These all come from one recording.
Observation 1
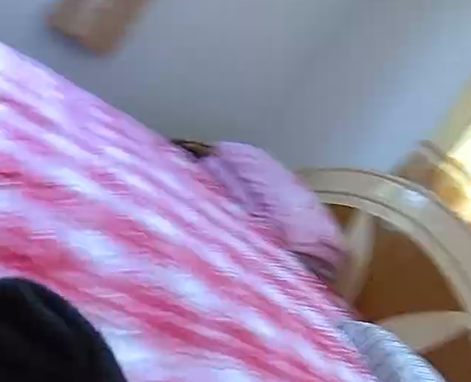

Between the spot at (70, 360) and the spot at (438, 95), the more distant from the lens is the spot at (438, 95).
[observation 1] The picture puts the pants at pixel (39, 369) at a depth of 0.3 ft.
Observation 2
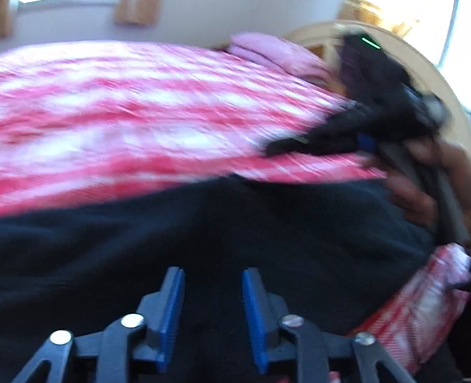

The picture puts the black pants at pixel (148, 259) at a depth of 0.4 ft.
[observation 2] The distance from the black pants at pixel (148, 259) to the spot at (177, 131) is 0.7 ft.
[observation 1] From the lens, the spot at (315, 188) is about 6.7 ft away.
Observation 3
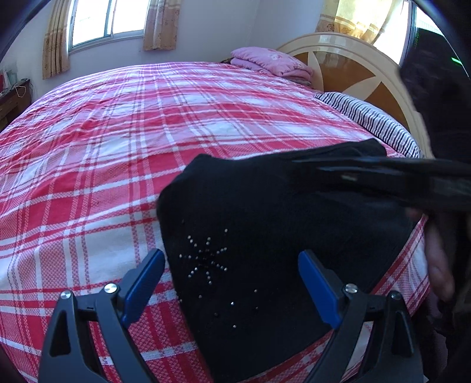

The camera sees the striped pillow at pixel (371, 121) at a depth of 1.8 ft.
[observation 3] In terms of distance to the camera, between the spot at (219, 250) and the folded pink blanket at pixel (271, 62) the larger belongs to the folded pink blanket at pixel (271, 62).
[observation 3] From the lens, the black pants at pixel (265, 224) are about 0.4 ft away.
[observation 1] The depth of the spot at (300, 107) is 8.2 ft.
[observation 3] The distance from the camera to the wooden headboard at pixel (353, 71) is 2.4 ft.
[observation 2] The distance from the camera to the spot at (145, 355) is 0.2 ft.
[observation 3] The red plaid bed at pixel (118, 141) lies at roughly 0.7 ft from the camera.
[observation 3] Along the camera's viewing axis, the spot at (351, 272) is 0.4 ft out.
